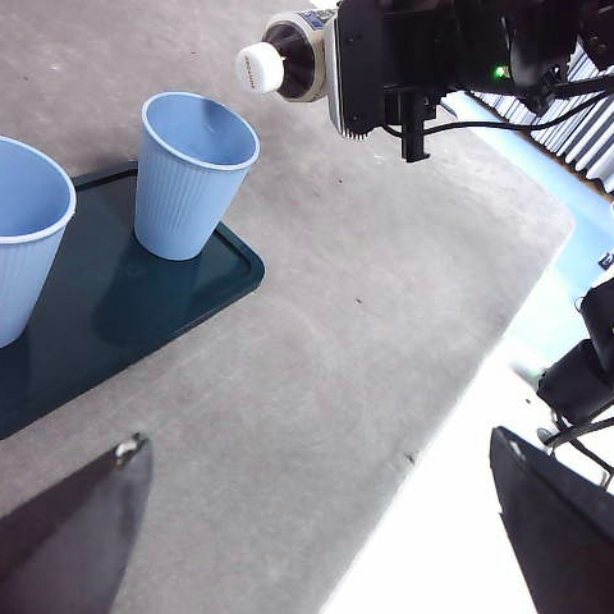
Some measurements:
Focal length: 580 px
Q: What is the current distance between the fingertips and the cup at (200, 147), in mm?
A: approx. 383 millimeters
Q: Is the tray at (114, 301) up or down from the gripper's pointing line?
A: down
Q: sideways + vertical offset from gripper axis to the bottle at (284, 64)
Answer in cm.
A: left: 2.5 centimeters; up: 8.7 centimeters
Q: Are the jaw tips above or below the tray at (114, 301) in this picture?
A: below
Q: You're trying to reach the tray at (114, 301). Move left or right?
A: left
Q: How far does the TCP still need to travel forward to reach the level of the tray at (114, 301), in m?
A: approx. 0.288 meters
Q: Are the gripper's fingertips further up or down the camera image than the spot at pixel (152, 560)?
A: up
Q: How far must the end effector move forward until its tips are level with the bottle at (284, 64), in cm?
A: approx. 30.6 centimeters
